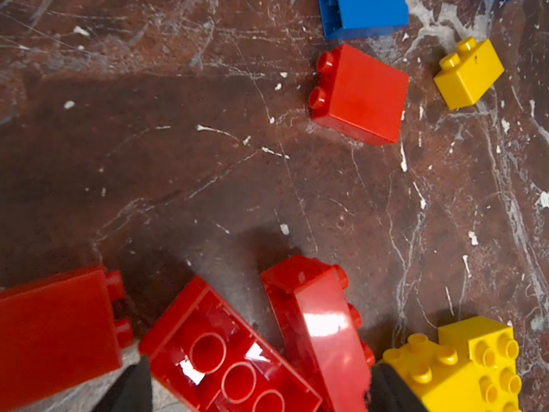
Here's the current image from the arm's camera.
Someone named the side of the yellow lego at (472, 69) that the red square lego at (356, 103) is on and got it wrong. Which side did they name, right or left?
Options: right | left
right
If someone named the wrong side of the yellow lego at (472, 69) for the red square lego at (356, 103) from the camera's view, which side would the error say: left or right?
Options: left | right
right
